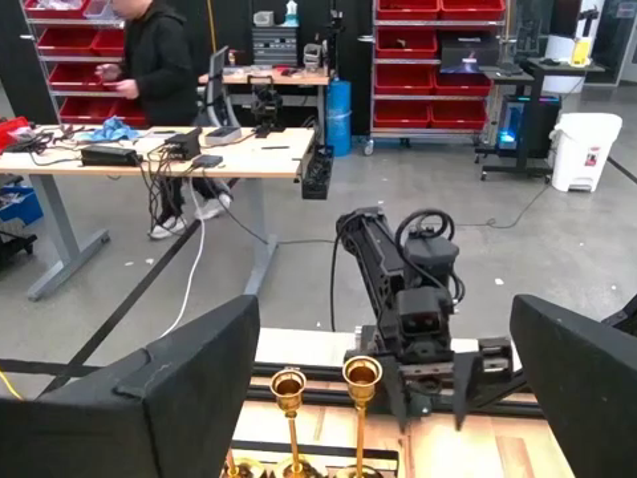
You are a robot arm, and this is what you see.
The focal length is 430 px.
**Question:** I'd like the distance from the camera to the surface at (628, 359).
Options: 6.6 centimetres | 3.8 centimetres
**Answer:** 6.6 centimetres

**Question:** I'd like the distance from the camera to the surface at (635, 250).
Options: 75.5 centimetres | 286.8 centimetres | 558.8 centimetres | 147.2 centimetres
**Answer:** 286.8 centimetres

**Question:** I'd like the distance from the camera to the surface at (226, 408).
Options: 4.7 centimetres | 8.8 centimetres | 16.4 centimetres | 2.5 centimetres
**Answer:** 8.8 centimetres

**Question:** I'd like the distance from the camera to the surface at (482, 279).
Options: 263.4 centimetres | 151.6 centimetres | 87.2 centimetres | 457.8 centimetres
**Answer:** 263.4 centimetres

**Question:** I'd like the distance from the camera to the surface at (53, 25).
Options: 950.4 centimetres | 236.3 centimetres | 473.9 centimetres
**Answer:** 473.9 centimetres

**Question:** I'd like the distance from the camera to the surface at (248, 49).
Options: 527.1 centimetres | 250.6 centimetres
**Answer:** 527.1 centimetres

